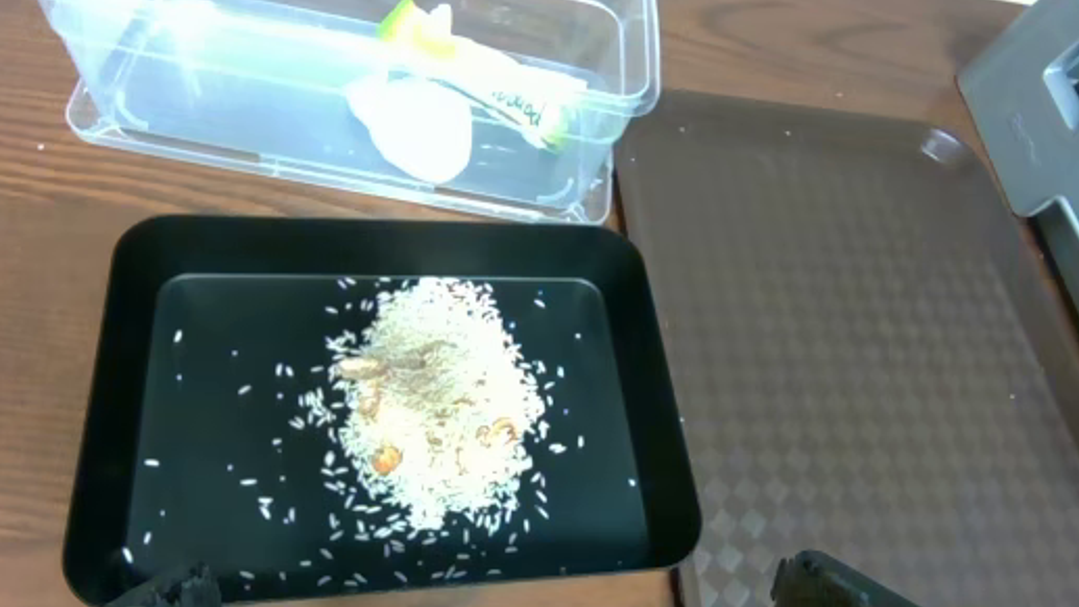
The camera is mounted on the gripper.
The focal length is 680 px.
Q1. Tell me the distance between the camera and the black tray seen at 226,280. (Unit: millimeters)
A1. Approx. 367 millimetres

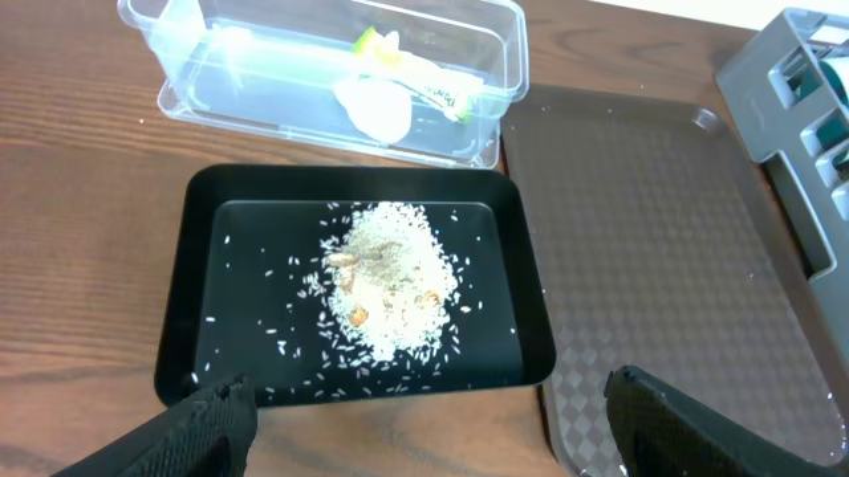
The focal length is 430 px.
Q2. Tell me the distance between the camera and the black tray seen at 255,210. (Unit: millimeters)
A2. Approx. 369 millimetres

